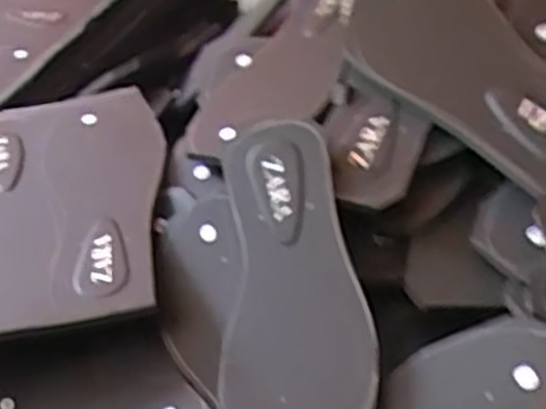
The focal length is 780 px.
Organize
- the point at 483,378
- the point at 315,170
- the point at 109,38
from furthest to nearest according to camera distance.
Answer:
the point at 109,38 → the point at 315,170 → the point at 483,378

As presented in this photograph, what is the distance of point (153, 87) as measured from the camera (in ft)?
2.543

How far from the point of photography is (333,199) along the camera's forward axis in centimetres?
53.8

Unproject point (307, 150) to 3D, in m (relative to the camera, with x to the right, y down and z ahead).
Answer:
(0.023, -0.038, 0.559)

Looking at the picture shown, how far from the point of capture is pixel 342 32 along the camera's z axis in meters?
0.635

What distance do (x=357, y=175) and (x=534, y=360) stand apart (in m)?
0.173

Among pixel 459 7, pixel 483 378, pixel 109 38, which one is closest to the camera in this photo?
pixel 483 378

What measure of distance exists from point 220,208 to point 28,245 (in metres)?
0.145

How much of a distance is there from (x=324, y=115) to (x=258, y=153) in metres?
0.061

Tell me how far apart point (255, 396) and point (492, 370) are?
0.479 ft

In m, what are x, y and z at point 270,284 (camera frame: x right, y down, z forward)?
(-0.002, 0.055, 0.539)

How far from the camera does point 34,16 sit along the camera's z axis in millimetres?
856

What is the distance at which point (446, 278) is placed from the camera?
0.549m

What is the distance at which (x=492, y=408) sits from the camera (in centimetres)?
48.6

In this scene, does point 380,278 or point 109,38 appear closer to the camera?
point 380,278

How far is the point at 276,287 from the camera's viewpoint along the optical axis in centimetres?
53.6

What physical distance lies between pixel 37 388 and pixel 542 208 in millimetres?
386

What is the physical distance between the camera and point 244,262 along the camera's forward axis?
1.820 feet

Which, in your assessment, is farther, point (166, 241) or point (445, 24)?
point (445, 24)

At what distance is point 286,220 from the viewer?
0.550 m

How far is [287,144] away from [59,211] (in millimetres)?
181

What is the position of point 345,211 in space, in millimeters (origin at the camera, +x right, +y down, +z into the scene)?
(50, 5, 561)

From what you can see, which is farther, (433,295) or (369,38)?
(369,38)
